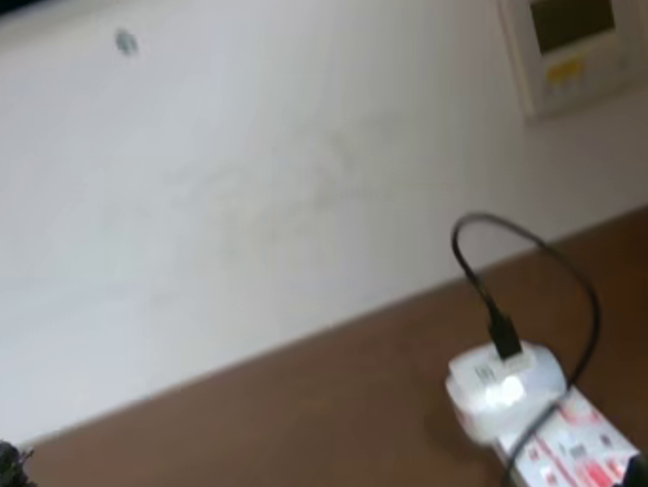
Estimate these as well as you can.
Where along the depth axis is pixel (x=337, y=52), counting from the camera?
58.4 centimeters or so.
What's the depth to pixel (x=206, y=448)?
The depth is 52.5 centimeters.
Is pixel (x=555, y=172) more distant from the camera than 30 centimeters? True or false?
True.
